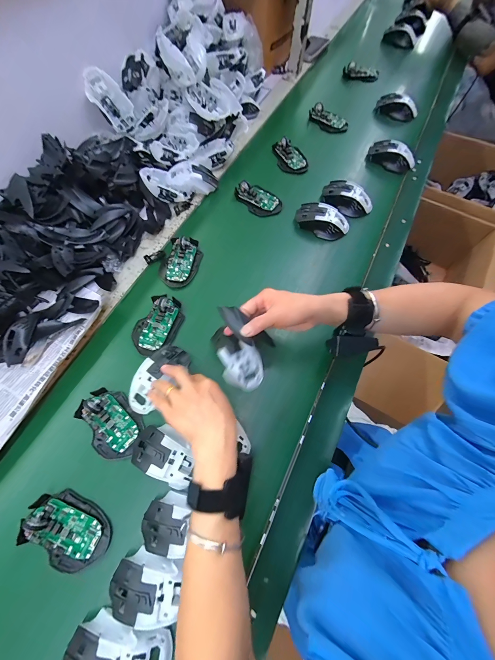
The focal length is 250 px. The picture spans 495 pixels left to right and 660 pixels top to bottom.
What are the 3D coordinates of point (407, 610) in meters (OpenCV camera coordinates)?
(0.104, 0.182, 0.160)

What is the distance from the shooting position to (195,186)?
1.841ft

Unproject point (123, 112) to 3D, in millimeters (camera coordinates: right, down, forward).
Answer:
(-281, -495, 562)

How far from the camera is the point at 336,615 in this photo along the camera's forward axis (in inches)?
7.56

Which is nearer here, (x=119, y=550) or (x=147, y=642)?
(x=147, y=642)

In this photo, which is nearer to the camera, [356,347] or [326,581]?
[326,581]

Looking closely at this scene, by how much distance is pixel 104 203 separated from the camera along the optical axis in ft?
1.763

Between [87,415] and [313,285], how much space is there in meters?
0.539

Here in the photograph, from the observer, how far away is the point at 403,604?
16.4 cm

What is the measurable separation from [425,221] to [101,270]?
0.930 metres

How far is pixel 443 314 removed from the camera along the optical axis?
0.345 meters

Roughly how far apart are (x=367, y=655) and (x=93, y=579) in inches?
13.31

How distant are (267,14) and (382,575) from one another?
115.3 cm

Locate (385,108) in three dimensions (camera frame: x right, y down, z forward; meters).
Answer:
(0.379, -0.609, 0.679)

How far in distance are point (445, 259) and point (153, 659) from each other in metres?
1.142

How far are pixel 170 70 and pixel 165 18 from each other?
0.187m

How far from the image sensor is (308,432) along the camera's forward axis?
39.5 cm

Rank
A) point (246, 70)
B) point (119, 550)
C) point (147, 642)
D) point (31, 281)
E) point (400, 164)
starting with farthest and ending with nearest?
point (246, 70)
point (400, 164)
point (31, 281)
point (119, 550)
point (147, 642)

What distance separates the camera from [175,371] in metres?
0.352

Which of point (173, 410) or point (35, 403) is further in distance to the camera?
point (35, 403)

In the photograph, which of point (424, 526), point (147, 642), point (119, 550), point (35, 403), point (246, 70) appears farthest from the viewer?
point (246, 70)

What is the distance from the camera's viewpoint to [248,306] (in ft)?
1.195

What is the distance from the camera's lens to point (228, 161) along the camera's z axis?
609mm
